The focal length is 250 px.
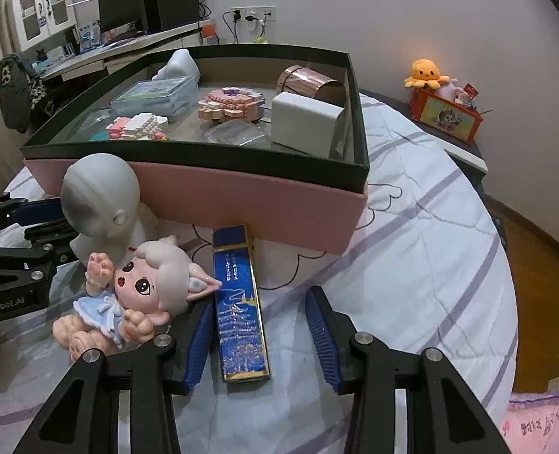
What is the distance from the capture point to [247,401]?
0.284ft

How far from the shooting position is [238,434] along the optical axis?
7.6 centimetres

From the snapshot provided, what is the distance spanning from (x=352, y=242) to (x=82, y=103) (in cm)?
29.8

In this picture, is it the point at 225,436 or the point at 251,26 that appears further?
the point at 251,26

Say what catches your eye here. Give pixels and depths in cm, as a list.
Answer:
- blue bar (239, 306): 10.2 cm

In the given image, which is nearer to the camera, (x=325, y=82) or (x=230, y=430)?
(x=230, y=430)

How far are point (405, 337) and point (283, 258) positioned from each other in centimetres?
7.8

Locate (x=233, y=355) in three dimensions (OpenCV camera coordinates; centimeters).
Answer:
(-1.8, 5.2, 9.0)

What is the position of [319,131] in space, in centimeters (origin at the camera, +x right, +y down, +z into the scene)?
(2.8, -6.6, 16.1)

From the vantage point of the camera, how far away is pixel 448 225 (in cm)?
14.9

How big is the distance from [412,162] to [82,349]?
252mm

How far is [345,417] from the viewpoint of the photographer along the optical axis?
0.081 m

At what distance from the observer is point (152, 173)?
114 mm

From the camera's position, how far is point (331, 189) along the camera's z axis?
0.333ft

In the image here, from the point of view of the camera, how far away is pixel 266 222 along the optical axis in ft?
0.414

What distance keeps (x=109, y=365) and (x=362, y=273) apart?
0.123 m

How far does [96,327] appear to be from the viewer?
7.4 cm

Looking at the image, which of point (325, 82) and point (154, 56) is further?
point (154, 56)
